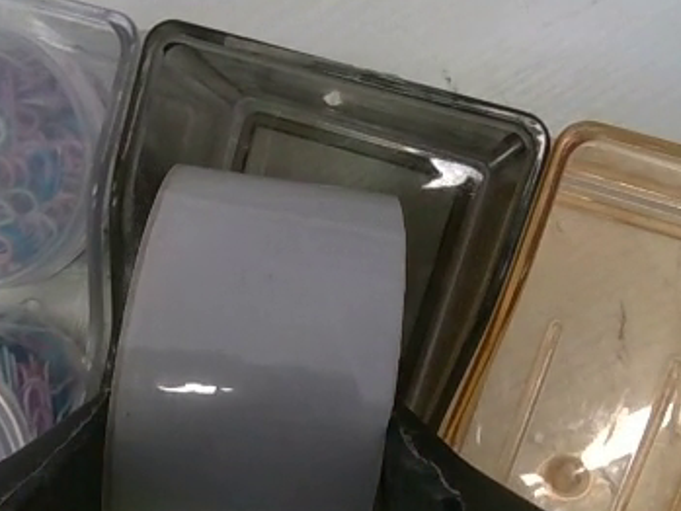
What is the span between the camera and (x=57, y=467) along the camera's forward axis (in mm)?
101

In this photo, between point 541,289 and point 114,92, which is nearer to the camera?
point 114,92

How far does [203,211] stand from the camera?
13.5cm

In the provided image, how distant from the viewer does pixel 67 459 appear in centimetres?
10.5

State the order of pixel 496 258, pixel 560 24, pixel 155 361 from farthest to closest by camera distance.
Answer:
pixel 560 24
pixel 496 258
pixel 155 361

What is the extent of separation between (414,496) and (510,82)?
0.444 ft

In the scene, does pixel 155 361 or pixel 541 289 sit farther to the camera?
pixel 541 289

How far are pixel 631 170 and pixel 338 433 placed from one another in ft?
0.280

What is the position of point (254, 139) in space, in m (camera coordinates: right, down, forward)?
(-0.024, -0.032, 0.216)

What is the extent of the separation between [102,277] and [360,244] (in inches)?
2.64

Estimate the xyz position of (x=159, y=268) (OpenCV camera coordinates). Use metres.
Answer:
(-0.031, 0.002, 0.127)

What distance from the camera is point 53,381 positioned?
0.196 metres

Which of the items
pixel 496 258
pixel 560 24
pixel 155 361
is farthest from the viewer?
pixel 560 24

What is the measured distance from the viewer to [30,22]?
15.8cm

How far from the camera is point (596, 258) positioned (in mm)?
208

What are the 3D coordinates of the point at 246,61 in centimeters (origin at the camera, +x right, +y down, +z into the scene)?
(-1.8, -3.7, 15.0)

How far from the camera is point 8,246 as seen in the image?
0.173m

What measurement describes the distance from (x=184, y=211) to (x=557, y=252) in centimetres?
11.3

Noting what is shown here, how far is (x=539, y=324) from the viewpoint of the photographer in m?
0.210

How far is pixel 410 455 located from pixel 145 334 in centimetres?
4.7

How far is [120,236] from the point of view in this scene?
164 millimetres

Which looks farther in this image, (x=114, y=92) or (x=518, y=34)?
(x=518, y=34)

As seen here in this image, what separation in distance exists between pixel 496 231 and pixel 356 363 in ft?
0.147
